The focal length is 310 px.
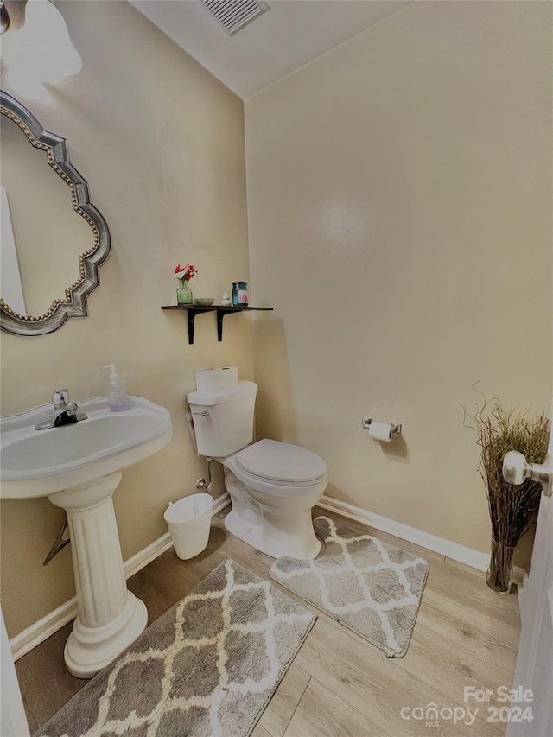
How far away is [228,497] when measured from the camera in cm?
194

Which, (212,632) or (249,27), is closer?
(212,632)

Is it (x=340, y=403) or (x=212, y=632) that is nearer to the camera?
(x=212, y=632)

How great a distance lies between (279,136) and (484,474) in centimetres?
207

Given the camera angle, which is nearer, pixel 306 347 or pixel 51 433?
pixel 51 433

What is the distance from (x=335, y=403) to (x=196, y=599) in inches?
44.7

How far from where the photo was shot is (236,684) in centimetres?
99

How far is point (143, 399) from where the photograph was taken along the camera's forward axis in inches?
52.0

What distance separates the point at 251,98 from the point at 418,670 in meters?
2.83

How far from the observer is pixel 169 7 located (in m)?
1.33

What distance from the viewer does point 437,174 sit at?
1343 millimetres

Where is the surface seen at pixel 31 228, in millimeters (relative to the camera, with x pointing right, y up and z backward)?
(-867, 495, -1079)

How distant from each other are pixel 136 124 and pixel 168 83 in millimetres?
331

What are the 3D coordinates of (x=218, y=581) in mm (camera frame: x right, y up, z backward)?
(-265, -964, -1384)

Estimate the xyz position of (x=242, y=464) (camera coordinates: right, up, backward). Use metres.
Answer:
(-0.17, -0.48, -1.53)

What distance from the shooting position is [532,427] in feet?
4.10

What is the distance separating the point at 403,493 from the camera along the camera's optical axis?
5.29 ft

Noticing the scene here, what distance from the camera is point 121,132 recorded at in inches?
51.4

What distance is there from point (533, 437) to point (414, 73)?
163 cm

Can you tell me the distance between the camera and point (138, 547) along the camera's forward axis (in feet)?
4.85

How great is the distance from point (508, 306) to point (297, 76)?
5.32 feet
